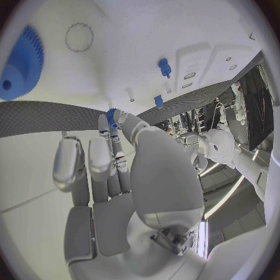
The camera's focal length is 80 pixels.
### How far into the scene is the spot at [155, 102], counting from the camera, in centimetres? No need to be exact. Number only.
20

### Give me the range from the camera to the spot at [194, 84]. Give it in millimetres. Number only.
166

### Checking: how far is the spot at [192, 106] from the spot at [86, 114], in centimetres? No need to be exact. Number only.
52

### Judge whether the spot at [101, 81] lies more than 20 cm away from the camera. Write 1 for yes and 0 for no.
0

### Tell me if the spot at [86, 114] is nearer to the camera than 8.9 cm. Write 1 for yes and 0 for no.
0

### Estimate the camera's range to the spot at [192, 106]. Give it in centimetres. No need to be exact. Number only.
43

